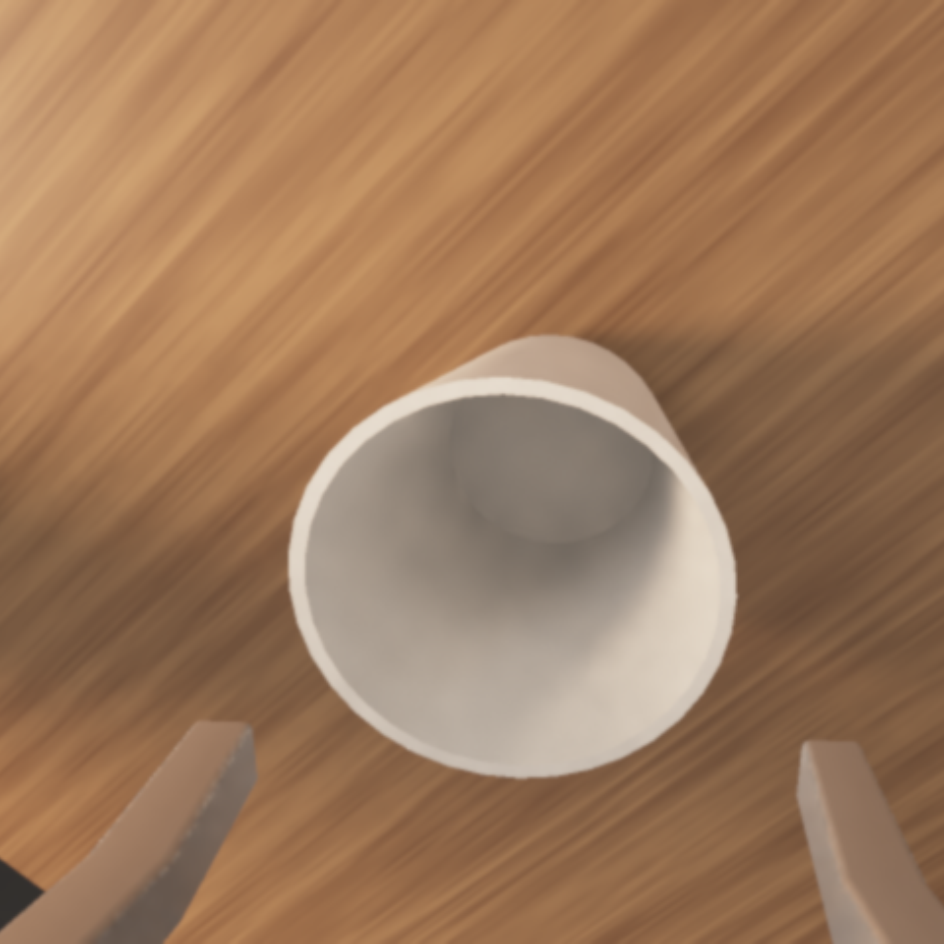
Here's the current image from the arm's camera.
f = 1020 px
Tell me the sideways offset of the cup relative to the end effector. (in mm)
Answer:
left by 16 millimeters
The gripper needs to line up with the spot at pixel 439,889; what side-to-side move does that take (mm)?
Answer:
left by 47 millimeters
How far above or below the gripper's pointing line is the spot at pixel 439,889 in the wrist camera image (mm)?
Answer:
down by 161 millimeters
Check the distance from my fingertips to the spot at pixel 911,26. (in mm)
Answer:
around 188 millimeters
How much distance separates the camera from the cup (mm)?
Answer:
around 267 millimeters
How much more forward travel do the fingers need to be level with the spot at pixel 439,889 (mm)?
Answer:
around 150 millimeters
